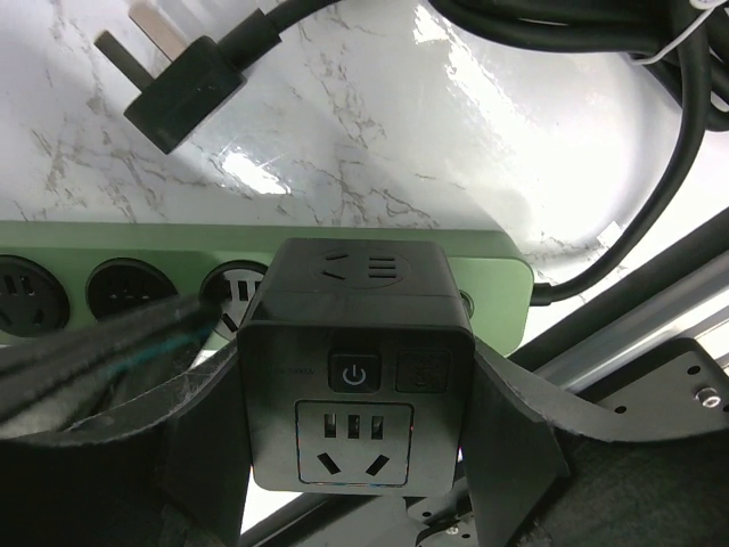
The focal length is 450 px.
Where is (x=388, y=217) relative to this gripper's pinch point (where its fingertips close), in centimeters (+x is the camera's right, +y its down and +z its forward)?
(1.3, -4.5, 3.9)

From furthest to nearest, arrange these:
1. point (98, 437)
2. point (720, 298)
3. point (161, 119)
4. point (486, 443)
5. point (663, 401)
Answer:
point (663, 401) → point (720, 298) → point (161, 119) → point (486, 443) → point (98, 437)

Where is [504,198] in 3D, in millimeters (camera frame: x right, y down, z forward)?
(58, -31, 182)

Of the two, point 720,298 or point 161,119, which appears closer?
point 161,119

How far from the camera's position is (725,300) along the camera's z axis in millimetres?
208

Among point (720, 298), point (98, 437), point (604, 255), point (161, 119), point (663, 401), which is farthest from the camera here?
point (663, 401)

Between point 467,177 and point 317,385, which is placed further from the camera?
point 467,177

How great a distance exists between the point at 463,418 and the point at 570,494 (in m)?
0.063

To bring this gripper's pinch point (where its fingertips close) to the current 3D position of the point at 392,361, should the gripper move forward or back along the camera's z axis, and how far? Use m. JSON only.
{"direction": "back", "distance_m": 0.039}

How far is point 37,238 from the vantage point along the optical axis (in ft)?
0.561

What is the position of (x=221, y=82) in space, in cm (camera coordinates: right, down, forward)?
(-4.2, -5.7, 13.1)

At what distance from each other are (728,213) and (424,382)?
17.2 centimetres

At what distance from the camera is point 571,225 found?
0.618ft

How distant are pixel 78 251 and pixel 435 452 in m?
0.145

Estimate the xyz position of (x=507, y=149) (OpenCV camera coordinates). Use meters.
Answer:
(0.056, -0.048, 0.172)

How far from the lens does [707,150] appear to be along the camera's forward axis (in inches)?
6.72

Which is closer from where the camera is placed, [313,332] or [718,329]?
[313,332]

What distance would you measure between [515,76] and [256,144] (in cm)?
9.8

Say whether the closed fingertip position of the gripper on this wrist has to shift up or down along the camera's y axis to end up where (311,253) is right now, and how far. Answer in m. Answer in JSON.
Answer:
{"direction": "up", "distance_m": 0.027}

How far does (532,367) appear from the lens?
0.836 feet

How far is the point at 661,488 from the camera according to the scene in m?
0.048

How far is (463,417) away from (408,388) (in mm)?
23

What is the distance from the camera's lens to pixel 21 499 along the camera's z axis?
47 millimetres

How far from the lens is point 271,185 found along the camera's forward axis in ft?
0.592

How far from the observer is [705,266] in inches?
8.39

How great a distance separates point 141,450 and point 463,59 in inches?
5.94

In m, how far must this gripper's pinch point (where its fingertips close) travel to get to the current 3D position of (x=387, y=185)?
0.066
